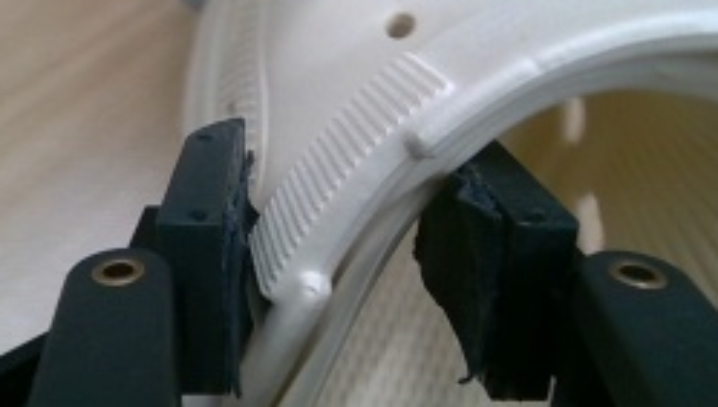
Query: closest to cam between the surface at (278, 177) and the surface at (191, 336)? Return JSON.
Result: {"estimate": "surface at (191, 336)"}
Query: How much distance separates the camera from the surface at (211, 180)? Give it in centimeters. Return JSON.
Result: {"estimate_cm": 8.5}
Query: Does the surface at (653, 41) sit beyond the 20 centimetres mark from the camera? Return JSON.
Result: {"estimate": false}
